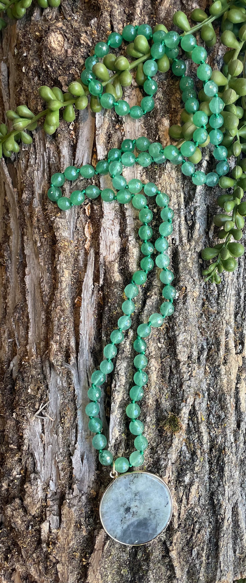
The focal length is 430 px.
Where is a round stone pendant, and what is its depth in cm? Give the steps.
Location: (136, 508)
Edge pixels: (111, 536), (161, 479)
Apparent size = √((161 - 111)² + (536 - 479)²) = 76 px
True size ≈ 3.9 cm
Distance from the camera = focal length · true size / apparent size = 430 · 3.9 / 76 = 22.1 cm
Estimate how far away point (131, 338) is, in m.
0.229
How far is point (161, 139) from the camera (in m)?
0.227
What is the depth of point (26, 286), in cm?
23.6
